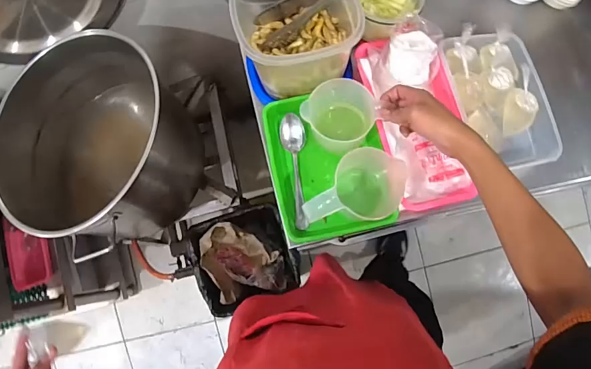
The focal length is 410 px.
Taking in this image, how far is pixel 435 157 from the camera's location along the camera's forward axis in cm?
62.2

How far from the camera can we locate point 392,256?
4.341 ft

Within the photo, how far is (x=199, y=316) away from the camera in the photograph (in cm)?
150.5

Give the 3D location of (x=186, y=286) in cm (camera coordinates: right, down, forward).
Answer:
(-42.5, 37.9, 150.6)

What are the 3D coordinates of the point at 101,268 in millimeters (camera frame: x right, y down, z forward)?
(-710, 275, 1356)

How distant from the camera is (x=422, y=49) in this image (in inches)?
22.42

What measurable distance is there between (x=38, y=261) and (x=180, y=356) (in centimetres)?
72.5

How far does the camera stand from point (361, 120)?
2.091ft

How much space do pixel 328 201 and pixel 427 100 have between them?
18.9 cm

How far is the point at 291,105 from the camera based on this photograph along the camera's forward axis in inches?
25.54

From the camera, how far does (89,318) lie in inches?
58.74

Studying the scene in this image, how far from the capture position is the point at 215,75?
1196 millimetres

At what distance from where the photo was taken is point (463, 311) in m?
1.450

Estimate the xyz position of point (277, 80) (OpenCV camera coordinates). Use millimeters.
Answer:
(-28, -154, 596)
